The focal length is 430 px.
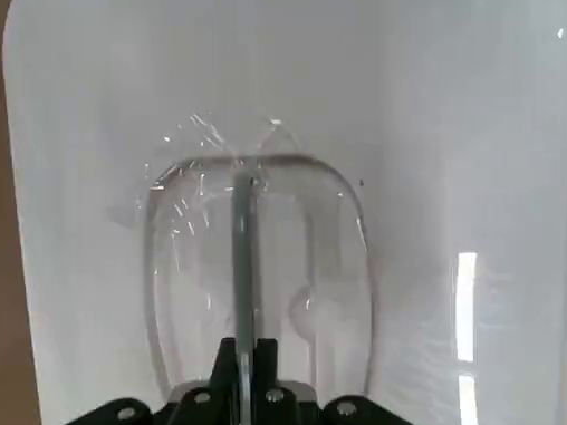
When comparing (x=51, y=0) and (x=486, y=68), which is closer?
(x=486, y=68)

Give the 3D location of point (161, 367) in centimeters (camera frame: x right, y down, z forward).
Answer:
(-5.9, 7.5, 20.9)

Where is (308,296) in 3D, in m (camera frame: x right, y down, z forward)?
(0.011, 0.035, 0.184)

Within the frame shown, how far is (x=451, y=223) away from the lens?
0.167 m

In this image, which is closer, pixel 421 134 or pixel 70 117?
pixel 421 134

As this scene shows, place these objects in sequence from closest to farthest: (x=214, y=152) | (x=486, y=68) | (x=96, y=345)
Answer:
(x=486, y=68) < (x=214, y=152) < (x=96, y=345)

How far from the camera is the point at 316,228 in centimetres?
18.0

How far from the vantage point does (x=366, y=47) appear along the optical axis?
166 mm

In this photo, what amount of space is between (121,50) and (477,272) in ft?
0.583

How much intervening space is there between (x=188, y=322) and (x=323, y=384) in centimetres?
6.7

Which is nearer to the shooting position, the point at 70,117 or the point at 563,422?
the point at 563,422

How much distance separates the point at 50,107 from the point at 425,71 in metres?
0.172

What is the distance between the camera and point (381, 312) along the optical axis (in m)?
0.179

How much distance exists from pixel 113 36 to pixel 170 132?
0.050 metres

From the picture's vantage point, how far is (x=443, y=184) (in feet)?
0.543

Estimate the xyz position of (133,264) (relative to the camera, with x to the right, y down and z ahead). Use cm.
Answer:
(-7.2, 2.5, 20.6)

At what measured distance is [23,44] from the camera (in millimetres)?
204

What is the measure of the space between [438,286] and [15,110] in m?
0.218

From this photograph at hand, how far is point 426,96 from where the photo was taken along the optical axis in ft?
0.534

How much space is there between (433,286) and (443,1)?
0.352 ft

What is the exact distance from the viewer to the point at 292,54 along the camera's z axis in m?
0.174

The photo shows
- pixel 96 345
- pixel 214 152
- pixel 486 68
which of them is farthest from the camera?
pixel 96 345

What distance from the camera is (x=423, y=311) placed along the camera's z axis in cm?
17.5
